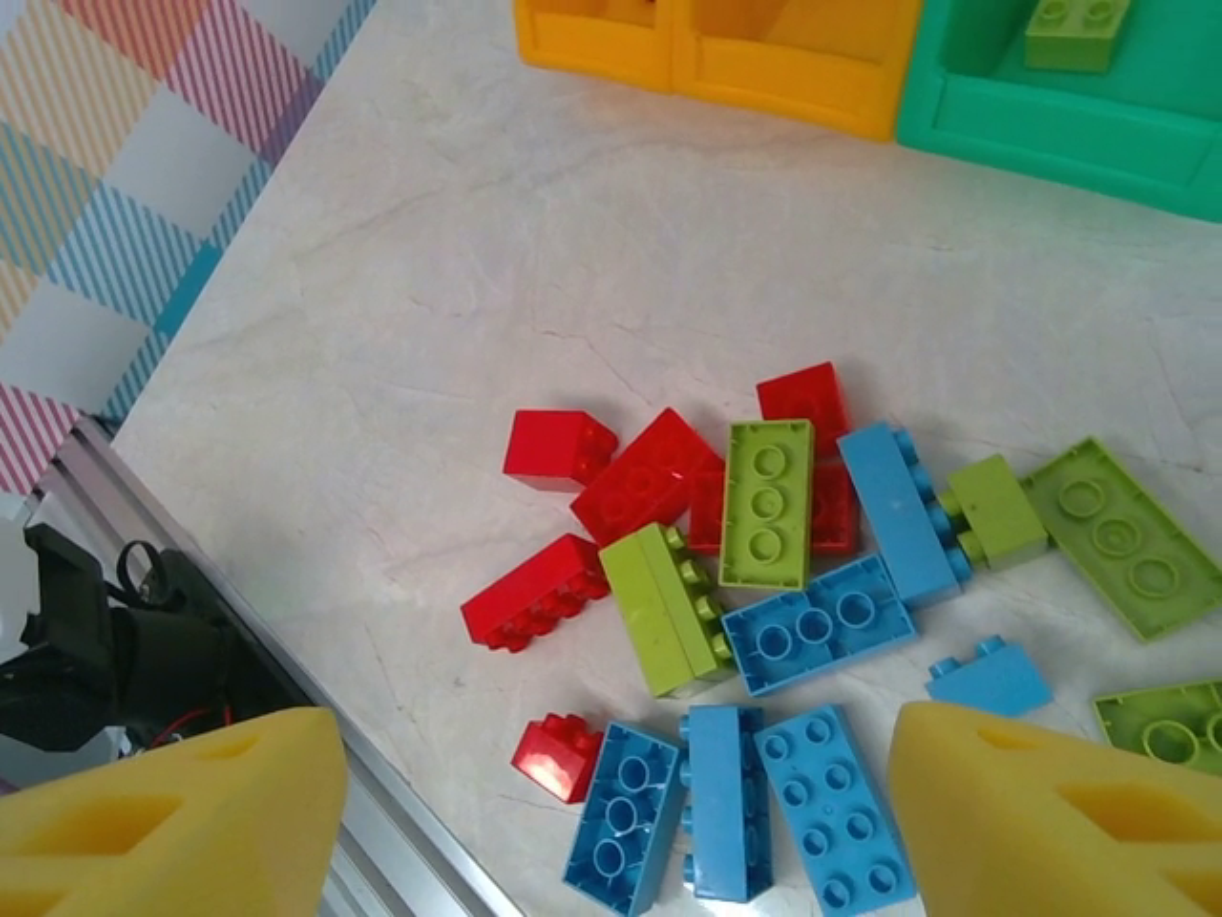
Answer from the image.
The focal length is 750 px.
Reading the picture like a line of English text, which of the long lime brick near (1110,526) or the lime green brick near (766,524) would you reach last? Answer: the long lime brick
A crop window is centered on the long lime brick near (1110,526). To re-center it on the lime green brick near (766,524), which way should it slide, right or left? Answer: left
